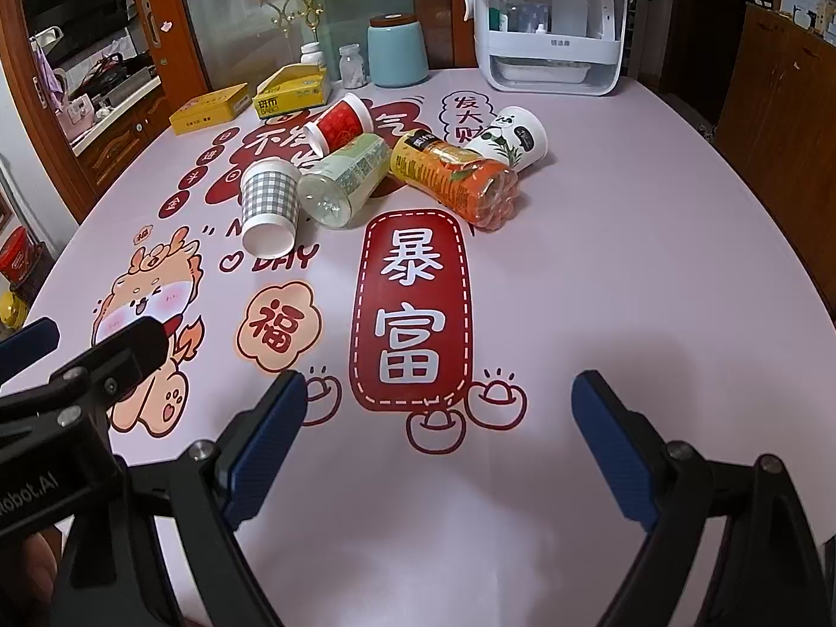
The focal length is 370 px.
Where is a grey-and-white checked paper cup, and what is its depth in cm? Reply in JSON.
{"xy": [270, 202], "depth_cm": 31.5}
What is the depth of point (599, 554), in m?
0.162
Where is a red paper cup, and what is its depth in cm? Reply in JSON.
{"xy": [346, 118], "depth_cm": 43.5}
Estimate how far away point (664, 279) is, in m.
0.300
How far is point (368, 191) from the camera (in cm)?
36.3
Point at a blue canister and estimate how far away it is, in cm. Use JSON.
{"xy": [396, 42], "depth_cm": 55.5}
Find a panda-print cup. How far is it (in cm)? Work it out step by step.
Pixel: (516, 140)
Endpoints: (491, 122), (531, 164)
Span in the image = √((531 − 491)² + (164 − 122)²) = 58 px
True span ≈ 6.2 cm
Distance = focal length × true span ÷ span in the image = 370 × 6.2 ÷ 58 = 39.6 cm
